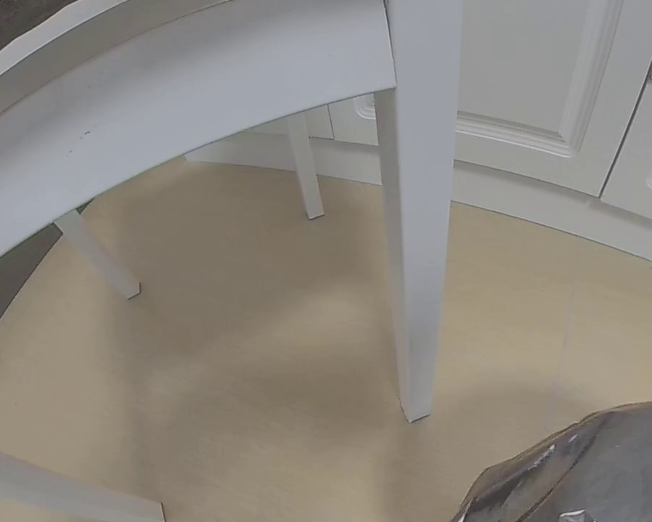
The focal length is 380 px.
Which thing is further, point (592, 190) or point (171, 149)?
point (592, 190)

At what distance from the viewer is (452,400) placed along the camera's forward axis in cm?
38.6

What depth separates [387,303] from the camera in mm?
495

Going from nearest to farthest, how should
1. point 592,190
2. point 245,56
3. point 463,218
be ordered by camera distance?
point 245,56 < point 592,190 < point 463,218

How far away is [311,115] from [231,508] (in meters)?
0.564

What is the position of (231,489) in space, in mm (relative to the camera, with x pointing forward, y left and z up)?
(368, 115, -247)

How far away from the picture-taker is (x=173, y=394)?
469 mm

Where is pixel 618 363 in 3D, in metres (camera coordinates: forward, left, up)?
(0.368, -0.361, -0.106)

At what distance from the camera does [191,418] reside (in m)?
0.440

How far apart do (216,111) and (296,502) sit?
0.373 metres

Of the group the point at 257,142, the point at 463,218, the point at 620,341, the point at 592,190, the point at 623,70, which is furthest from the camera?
the point at 257,142

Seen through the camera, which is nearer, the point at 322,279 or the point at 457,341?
the point at 457,341

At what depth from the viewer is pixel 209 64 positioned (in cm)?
10.8

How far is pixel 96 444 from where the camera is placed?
444 mm

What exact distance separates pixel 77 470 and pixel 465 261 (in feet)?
2.036

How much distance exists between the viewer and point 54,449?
1.488 ft

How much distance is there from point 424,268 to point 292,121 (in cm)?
37.8

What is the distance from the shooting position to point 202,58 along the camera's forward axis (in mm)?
107

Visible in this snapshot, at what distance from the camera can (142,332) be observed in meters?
0.555

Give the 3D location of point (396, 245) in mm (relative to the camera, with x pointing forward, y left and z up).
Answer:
(197, -36, 9)

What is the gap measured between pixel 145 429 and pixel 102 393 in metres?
0.112

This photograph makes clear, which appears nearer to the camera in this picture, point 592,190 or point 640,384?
point 640,384

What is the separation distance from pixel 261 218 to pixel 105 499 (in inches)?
19.02
